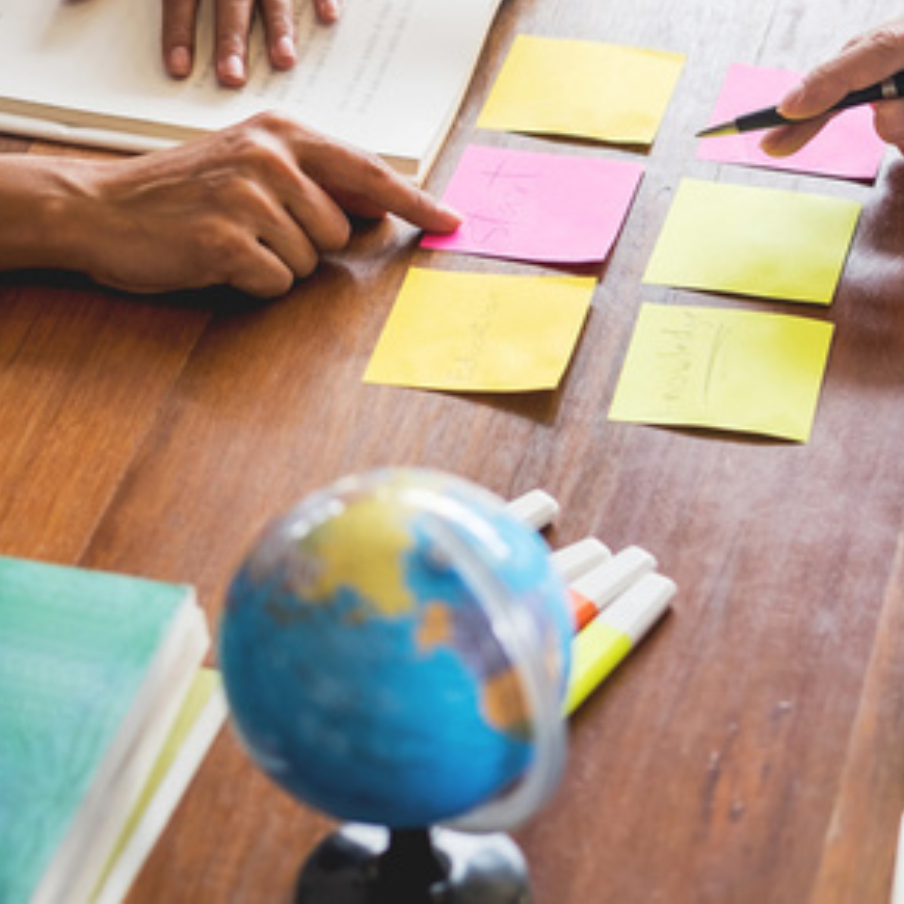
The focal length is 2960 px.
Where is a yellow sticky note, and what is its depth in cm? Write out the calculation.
Pixel: (481, 331)
Endpoints: (372, 353), (590, 310)
Size in pixels = √((590 − 372)² + (353 − 310)²) = 222 px
Physical size ≈ 7.5 cm
Distance = focal length × physical size ÷ size in pixels = 2960 × 7.5 ÷ 222 = 100.0 cm
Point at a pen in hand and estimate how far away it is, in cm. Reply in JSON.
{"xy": [889, 85], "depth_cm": 104.0}
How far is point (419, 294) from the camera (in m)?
1.021
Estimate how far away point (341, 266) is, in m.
1.035
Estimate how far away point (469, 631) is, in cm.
75.1
